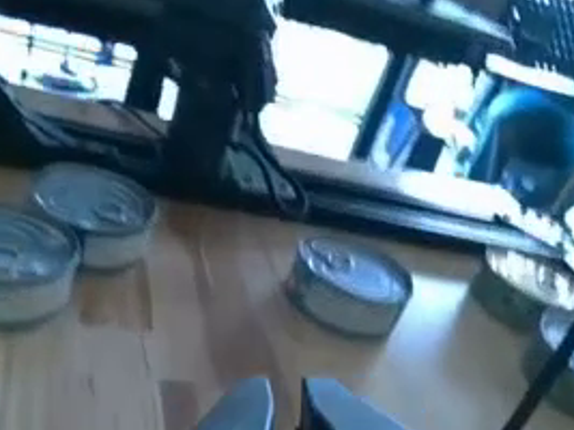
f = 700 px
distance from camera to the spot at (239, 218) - 57.3 cm
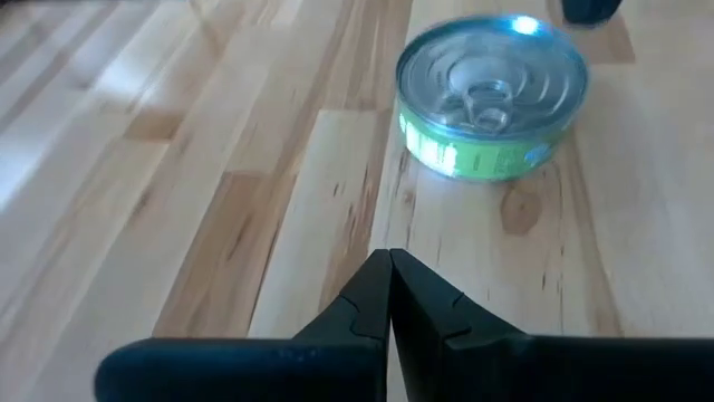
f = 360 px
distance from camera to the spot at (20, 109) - 26.0 cm
